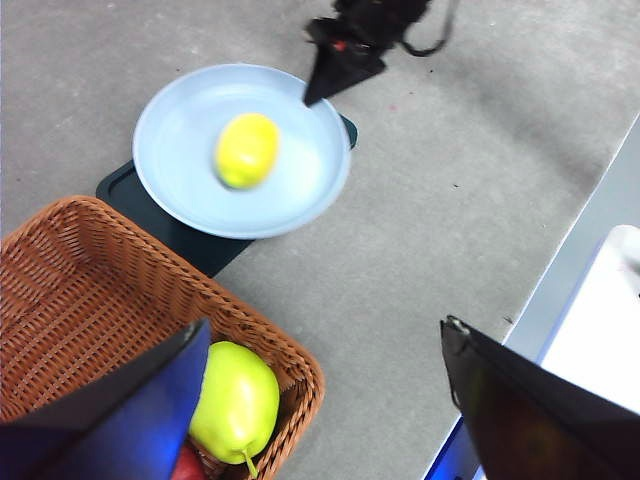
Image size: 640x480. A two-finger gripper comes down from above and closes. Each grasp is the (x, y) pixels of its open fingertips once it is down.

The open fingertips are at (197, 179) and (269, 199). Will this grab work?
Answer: No

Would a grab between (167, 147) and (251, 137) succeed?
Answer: No

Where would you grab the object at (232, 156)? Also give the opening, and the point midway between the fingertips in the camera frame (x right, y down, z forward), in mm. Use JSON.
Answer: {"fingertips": [[206, 163], [289, 151]], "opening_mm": 89, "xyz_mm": [-84, -89, 486]}

